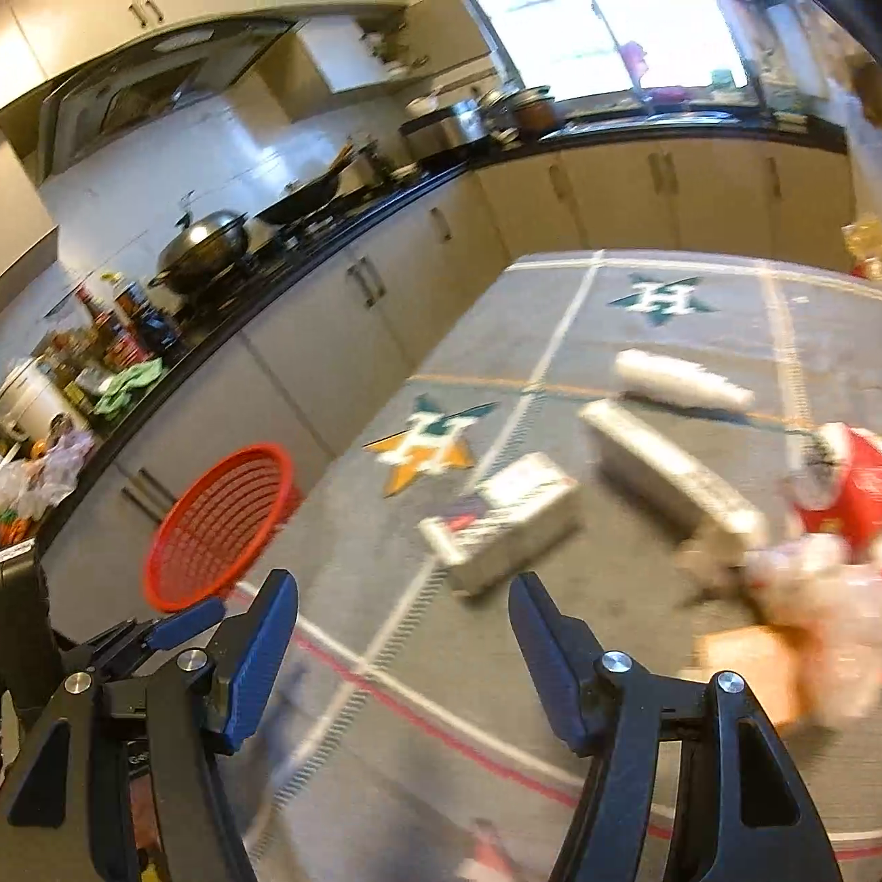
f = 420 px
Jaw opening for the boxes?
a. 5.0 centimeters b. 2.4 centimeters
a
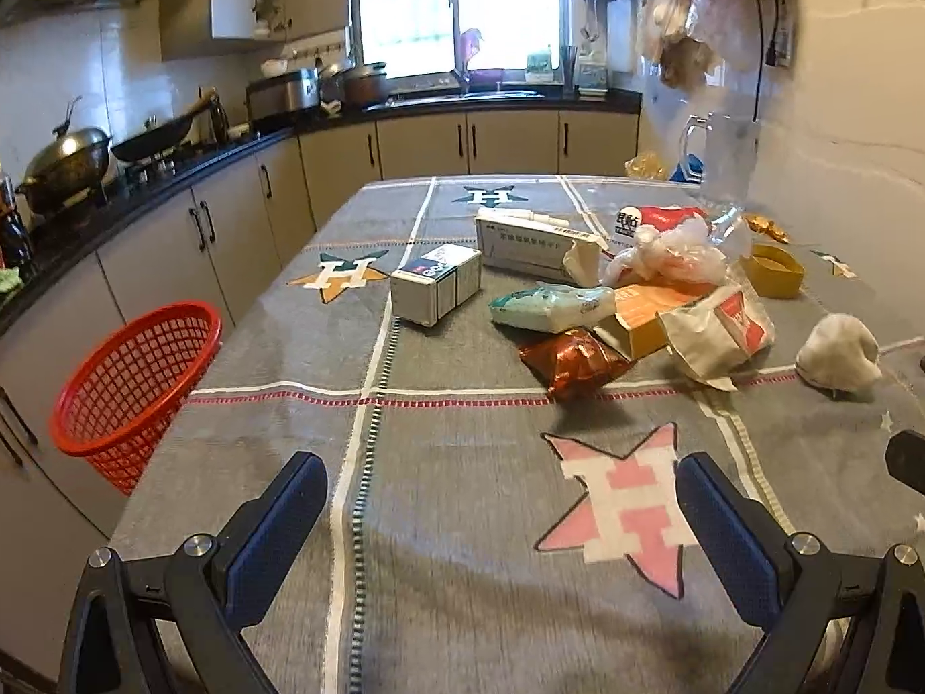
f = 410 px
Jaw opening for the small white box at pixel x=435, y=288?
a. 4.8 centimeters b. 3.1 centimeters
a
